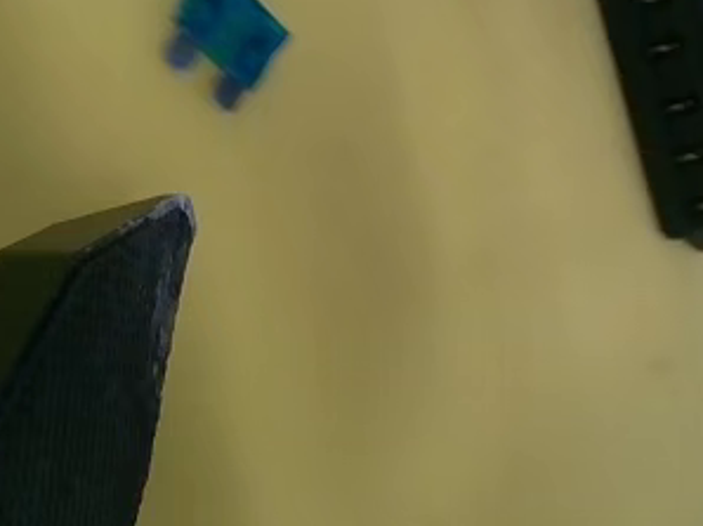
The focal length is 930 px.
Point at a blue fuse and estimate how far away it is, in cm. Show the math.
Pixel: (222, 24)
Endpoints: (181, 0), (265, 68)
Apparent size = sqrt((265 - 181)^2 + (68 - 0)^2) = 108 px
Real size ≈ 1.6 cm
Distance from the camera = focal length * real size / apparent size = 930 * 1.6 / 108 = 13.8 cm
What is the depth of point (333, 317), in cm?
14.9
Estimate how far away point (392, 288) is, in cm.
16.3
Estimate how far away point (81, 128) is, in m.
0.121
